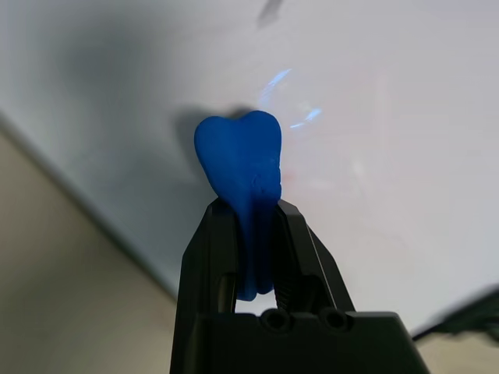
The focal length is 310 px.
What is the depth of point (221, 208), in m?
0.113
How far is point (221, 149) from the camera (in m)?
0.114
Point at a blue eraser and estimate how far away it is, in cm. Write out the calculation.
Location: (238, 151)
Endpoints: (235, 120), (258, 293)
Span in pixels = √((258 − 235)² + (293 − 120)²) = 175 px
True span ≈ 6.9 cm
Distance = focal length × true span / span in pixels = 310 × 6.9 / 175 = 12.2 cm
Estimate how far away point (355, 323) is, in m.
0.066
